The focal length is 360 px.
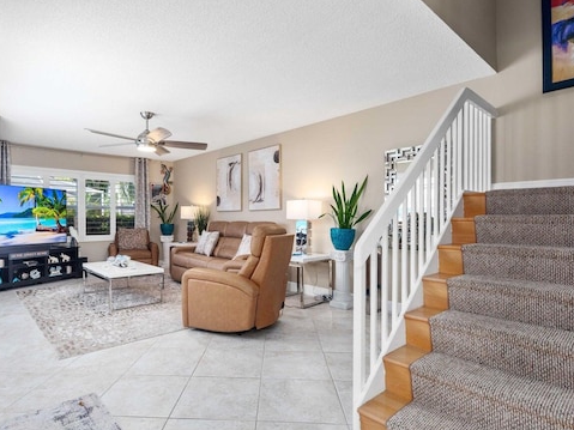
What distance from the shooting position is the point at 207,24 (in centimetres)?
236

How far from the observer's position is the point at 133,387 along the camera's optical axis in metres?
2.24

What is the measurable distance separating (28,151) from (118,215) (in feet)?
6.32

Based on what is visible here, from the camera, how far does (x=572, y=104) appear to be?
3.03 metres

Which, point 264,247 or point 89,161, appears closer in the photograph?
point 264,247

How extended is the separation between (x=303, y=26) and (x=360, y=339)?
79.4 inches

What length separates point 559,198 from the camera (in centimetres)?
253

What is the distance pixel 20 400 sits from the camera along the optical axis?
203cm

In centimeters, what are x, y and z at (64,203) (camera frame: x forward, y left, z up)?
(582, 383, 20)

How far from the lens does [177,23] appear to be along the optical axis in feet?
7.63

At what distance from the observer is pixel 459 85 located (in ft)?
11.9

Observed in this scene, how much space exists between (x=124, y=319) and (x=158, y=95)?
2.36 m

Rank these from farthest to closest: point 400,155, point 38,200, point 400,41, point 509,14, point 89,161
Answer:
1. point 89,161
2. point 38,200
3. point 400,155
4. point 509,14
5. point 400,41

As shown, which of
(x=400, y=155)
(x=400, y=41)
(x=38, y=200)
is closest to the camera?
(x=400, y=41)

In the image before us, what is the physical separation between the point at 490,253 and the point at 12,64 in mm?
3856

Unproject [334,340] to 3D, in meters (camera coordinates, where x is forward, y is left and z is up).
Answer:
(3.18, -0.40, -1.09)

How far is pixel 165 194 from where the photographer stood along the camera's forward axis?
7.62 m

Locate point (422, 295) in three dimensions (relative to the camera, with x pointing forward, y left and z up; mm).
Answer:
(2287, -818, -491)

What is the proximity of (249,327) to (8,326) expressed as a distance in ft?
8.06

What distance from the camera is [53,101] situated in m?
3.72

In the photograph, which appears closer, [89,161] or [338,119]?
[338,119]

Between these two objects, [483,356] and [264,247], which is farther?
[264,247]

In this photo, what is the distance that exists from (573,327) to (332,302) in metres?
2.73
